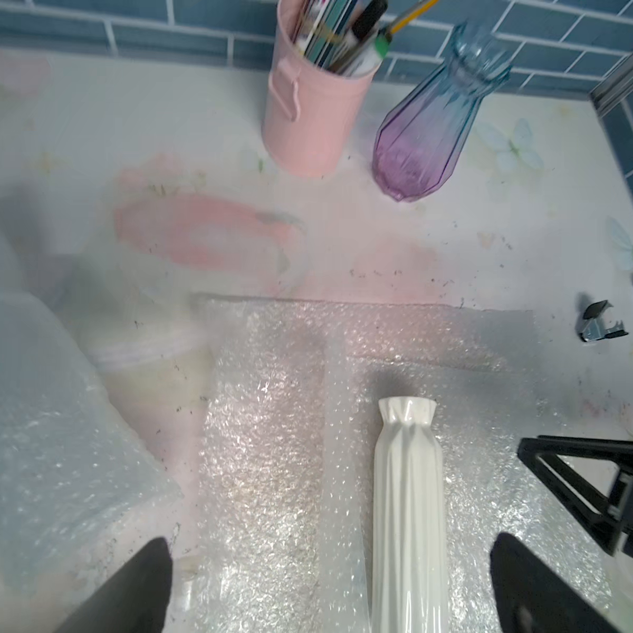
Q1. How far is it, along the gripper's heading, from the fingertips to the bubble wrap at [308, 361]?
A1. 9.0 in

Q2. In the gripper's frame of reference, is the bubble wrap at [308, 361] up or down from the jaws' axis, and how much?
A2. down by 3.4 in

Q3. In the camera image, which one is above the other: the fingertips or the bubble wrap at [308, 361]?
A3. the bubble wrap at [308, 361]

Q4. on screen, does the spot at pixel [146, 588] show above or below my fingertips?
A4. below

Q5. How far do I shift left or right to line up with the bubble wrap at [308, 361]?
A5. left by 0.9 in

